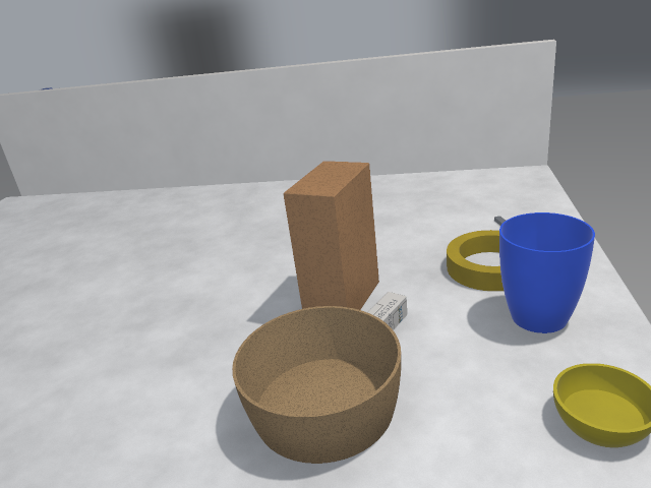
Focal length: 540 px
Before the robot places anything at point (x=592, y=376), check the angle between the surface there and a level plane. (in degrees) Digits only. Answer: 74
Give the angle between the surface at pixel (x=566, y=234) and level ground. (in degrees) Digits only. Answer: 88
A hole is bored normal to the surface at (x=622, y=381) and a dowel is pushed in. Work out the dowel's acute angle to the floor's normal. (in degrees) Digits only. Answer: 76
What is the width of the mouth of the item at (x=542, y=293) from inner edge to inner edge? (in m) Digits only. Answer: 0.08
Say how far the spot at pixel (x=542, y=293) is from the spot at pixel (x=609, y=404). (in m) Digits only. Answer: 0.11
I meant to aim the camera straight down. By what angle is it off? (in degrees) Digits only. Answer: 63
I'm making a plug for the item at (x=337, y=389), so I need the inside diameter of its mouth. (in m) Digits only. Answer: 0.13
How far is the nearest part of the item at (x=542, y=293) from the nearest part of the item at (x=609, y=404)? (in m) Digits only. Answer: 0.07
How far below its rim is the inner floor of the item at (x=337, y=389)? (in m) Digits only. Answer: 0.05
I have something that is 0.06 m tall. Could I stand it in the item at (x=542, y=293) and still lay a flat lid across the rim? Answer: Yes.
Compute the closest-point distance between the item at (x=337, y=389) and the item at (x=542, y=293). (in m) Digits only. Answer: 0.13
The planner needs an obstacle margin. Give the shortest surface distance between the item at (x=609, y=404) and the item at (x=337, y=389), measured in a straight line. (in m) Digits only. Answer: 0.12
